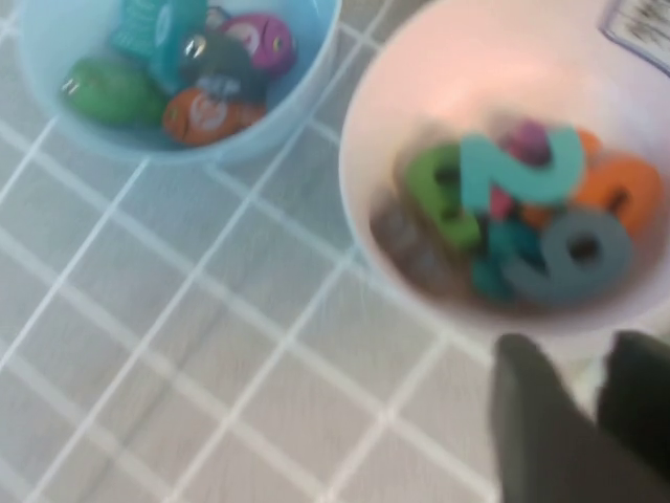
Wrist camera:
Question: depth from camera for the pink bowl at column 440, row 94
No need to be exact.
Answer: 9 inches.

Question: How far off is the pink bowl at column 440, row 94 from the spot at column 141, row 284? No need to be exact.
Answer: 5 inches.

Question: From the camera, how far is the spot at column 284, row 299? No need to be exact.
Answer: 10 inches.

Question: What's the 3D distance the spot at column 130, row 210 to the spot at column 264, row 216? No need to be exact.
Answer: 2 inches.

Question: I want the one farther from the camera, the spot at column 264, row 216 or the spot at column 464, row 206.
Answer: The spot at column 264, row 216.

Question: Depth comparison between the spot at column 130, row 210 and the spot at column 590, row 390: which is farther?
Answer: The spot at column 130, row 210.

